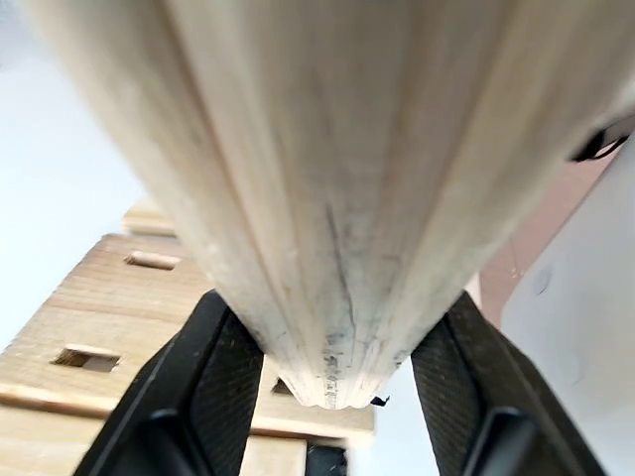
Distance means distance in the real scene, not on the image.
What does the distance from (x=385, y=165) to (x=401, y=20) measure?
0.01 metres

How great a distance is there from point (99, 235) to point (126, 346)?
5.81 inches

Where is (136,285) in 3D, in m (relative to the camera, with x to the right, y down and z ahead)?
(-0.149, 0.022, 0.236)

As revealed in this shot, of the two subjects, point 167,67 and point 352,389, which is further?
point 352,389

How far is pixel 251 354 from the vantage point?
76 mm

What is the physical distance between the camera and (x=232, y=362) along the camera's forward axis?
6.6cm

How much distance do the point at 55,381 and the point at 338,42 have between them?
24.7cm

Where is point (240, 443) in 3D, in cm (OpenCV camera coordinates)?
(-2.0, 4.4, 7.1)

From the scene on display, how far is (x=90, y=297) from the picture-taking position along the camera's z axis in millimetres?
223

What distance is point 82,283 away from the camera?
229mm

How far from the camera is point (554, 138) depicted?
3.4 cm

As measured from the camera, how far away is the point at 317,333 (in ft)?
0.21

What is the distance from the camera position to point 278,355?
8.0 cm

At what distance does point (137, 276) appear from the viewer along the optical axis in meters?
0.24

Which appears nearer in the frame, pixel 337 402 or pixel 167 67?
pixel 167 67

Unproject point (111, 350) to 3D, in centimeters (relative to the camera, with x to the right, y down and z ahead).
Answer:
(-14.3, 6.2, 20.0)

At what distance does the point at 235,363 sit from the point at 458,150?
0.06 meters

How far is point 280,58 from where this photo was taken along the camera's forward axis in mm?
27

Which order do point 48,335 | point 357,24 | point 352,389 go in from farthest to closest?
point 48,335 → point 352,389 → point 357,24

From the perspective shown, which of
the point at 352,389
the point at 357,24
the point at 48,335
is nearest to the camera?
the point at 357,24

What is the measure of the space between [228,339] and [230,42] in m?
0.05

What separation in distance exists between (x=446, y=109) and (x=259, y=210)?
25 mm
